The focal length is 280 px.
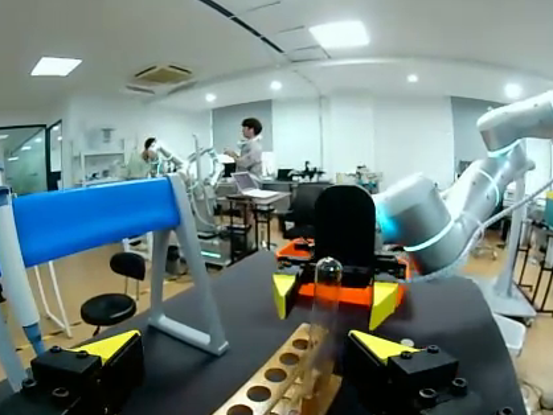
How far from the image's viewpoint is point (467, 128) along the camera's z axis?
4223mm

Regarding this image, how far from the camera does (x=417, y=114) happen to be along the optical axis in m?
4.58

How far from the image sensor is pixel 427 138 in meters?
4.58

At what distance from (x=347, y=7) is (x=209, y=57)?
6.611 feet

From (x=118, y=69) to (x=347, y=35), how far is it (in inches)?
120.59

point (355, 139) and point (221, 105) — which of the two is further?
point (221, 105)

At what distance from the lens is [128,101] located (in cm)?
455.4

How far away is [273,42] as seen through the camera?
307.9 cm

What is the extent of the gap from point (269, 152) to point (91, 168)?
3.58 meters

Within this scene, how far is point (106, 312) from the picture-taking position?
113.6cm

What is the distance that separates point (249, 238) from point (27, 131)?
494.9cm

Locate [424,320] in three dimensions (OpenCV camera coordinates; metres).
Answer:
(0.298, 0.212, 0.468)

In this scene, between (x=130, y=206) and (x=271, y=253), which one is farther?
(x=271, y=253)

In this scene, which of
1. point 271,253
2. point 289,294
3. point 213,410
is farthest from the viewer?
point 271,253

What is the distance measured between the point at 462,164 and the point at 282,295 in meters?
5.43

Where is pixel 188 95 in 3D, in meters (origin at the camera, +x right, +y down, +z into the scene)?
(-1.612, -2.172, 4.886)

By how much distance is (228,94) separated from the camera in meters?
5.20

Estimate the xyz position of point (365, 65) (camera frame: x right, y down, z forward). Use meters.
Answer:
(1.320, -2.047, 3.534)

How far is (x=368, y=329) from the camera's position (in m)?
0.45

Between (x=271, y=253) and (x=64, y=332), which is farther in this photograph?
(x=64, y=332)

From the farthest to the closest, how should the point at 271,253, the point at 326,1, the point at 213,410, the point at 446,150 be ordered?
the point at 446,150 → the point at 326,1 → the point at 271,253 → the point at 213,410

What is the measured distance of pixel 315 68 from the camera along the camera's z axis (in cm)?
378.5

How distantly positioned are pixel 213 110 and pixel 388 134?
13.164 feet
